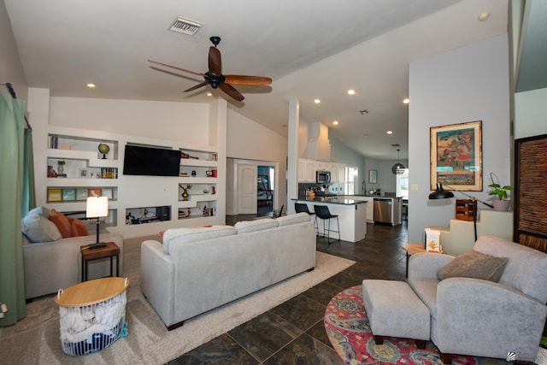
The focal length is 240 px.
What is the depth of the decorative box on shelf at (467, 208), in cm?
309.5
